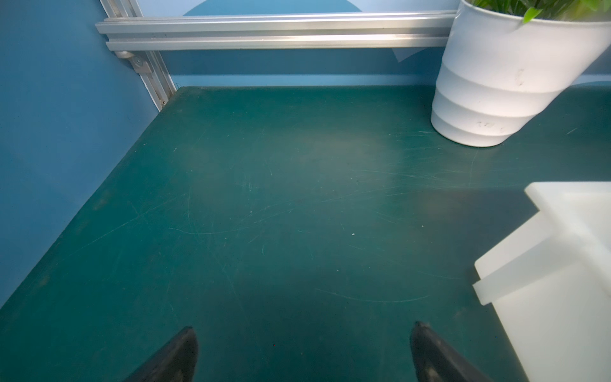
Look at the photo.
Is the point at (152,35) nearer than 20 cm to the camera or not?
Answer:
no
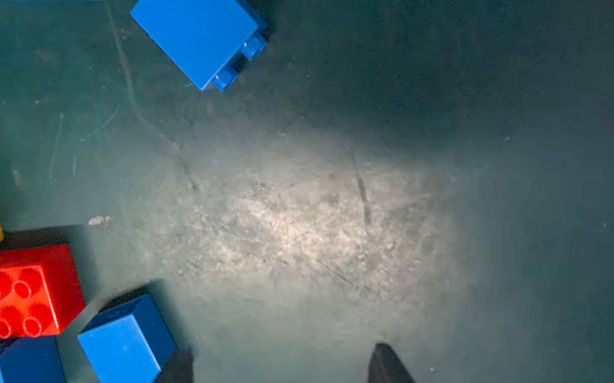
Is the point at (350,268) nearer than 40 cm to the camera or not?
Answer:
yes
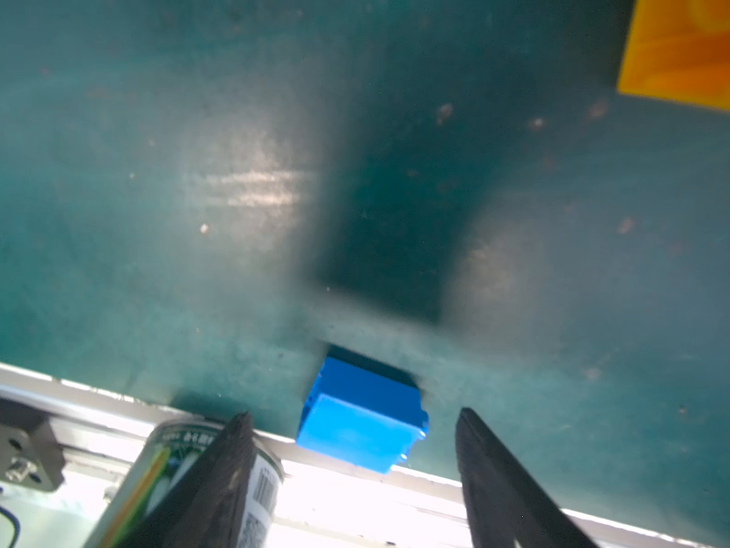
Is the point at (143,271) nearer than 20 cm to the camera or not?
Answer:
yes
